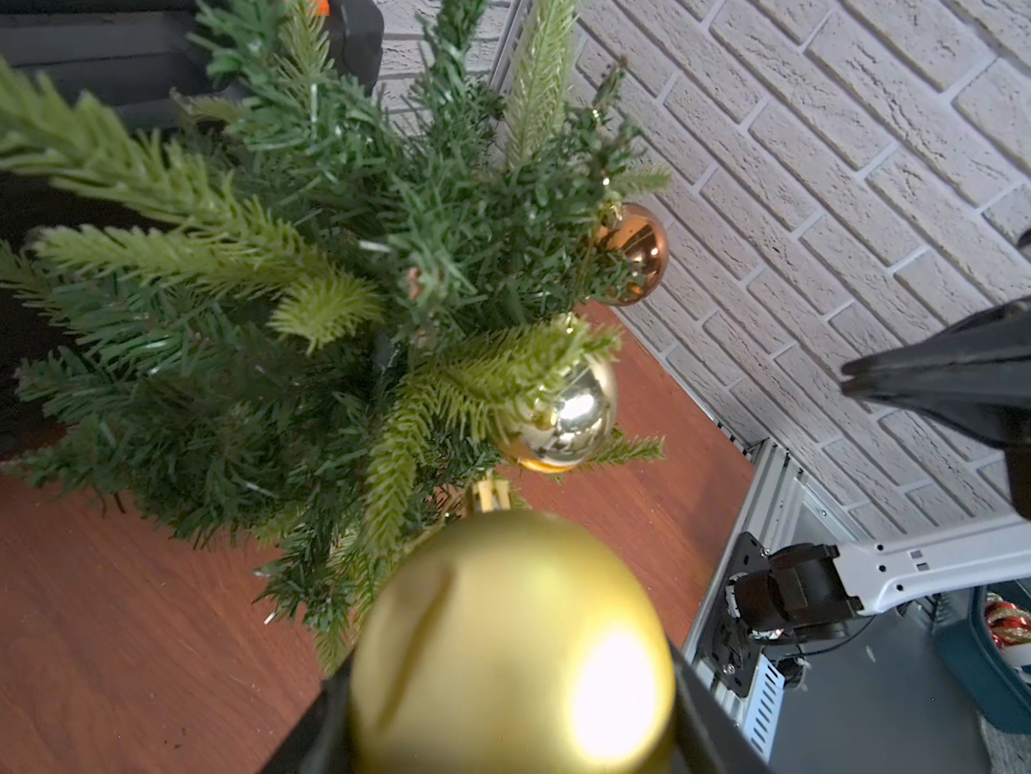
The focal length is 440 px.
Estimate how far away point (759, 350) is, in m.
0.721
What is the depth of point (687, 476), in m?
0.649
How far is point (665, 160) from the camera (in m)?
0.674
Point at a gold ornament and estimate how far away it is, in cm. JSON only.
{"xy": [637, 237], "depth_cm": 21.0}
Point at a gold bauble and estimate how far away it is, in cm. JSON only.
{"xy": [514, 670], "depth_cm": 6.4}
